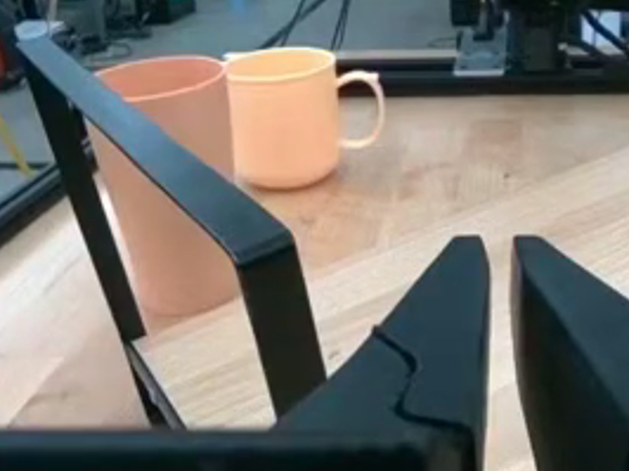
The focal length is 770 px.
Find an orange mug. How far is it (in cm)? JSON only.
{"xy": [284, 79], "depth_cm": 53.7}
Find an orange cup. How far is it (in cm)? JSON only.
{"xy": [195, 95], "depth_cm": 38.6}
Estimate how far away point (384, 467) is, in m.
0.035
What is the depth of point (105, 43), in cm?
452.9
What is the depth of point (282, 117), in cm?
54.5
